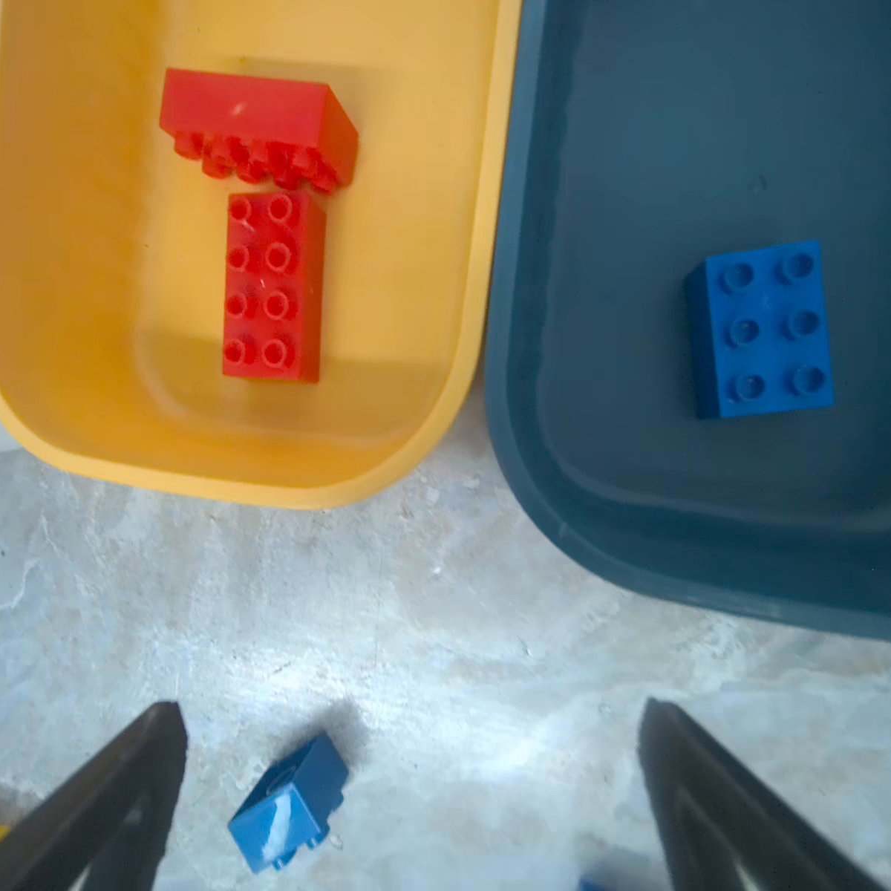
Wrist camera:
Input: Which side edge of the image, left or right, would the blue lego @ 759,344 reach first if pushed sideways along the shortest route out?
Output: Right.
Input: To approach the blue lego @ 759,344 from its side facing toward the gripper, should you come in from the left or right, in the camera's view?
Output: Left.
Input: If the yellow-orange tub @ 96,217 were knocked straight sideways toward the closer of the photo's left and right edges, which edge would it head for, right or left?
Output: Left.
